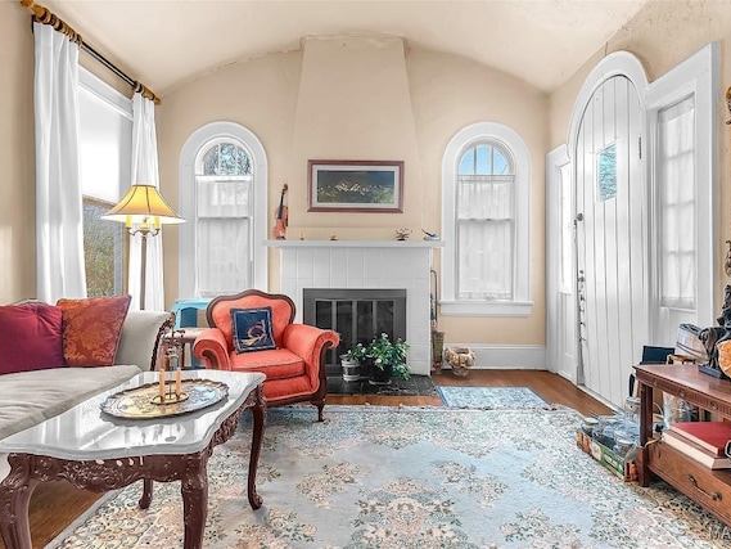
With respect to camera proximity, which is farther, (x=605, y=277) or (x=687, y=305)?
(x=605, y=277)

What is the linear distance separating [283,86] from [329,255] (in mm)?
1989

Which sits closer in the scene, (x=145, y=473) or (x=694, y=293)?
(x=145, y=473)

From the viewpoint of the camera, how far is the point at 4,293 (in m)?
2.92

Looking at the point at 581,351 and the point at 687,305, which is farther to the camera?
the point at 581,351

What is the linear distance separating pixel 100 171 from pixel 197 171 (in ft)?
3.52

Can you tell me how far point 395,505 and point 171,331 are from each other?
77.8 inches

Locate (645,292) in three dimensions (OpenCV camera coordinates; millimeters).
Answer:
(1961, 126, 2989)

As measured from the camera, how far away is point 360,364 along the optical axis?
164 inches

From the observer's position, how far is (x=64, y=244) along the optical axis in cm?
328

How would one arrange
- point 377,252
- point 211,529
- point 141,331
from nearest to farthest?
1. point 211,529
2. point 141,331
3. point 377,252

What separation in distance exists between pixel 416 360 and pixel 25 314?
125 inches

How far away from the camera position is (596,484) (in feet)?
7.23

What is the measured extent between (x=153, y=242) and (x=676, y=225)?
4.55 m

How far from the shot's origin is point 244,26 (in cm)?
420

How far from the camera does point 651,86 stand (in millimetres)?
2900

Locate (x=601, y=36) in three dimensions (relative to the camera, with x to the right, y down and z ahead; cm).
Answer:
(197, -198, 357)

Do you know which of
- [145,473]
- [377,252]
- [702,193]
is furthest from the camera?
[377,252]

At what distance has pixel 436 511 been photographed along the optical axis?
1.98 metres

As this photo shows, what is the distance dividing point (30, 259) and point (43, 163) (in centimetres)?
66

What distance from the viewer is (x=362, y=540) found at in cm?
177

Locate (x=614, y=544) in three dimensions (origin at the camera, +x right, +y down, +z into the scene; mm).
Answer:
(1001, 1083, 1718)

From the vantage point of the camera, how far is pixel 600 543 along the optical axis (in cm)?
173
